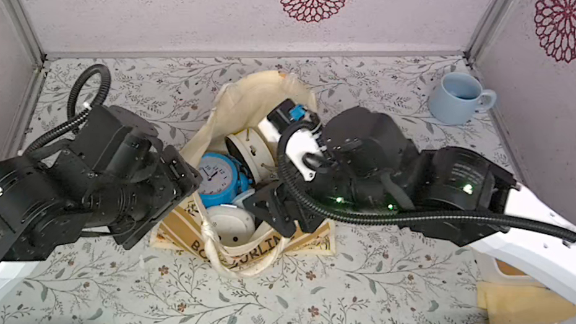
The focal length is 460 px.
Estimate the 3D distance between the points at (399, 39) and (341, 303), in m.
0.726
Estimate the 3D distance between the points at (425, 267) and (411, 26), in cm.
62.0
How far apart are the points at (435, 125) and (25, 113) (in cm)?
101.4
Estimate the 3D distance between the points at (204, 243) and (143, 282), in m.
0.279
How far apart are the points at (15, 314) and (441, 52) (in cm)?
117.2
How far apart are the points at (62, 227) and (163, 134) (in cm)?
67.8
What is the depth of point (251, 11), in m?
1.179
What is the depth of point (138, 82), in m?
1.174
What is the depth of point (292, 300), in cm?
84.0
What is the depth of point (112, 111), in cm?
43.6
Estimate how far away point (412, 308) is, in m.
0.830
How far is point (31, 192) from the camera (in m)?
0.385
